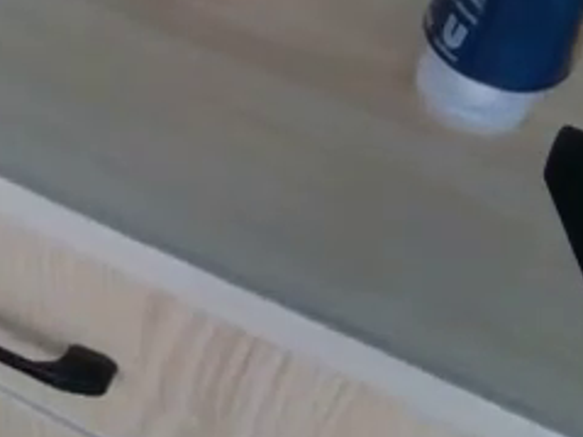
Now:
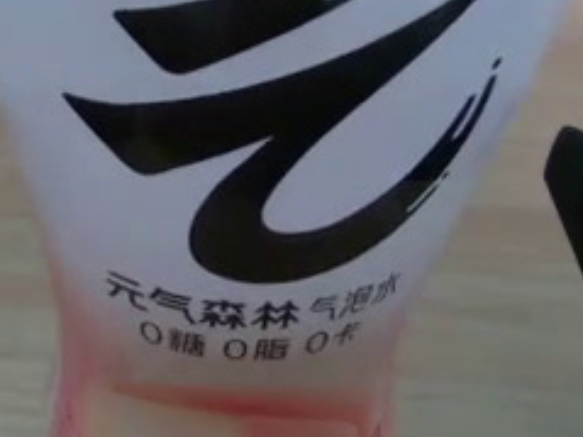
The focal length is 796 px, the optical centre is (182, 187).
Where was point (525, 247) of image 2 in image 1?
out of view
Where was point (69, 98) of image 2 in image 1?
out of view
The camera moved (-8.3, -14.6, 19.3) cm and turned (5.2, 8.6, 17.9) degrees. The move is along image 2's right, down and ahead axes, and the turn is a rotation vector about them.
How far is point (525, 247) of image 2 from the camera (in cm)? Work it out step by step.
Same point in image 1: out of view, so can't triangulate
Depth: about 25.4 cm
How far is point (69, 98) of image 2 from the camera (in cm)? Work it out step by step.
Same point in image 1: out of view, so can't triangulate
Depth: about 7.3 cm
